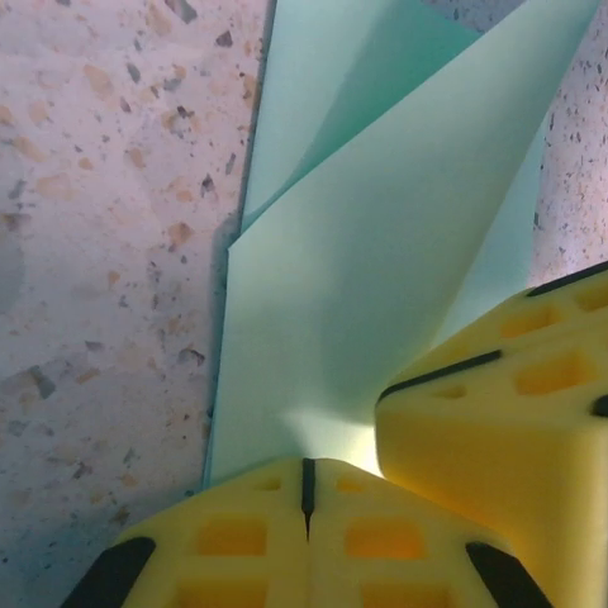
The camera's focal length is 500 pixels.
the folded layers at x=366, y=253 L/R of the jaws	Right
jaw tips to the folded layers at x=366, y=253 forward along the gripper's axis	2.6 cm
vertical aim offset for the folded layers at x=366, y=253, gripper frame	Up by 3.6 cm
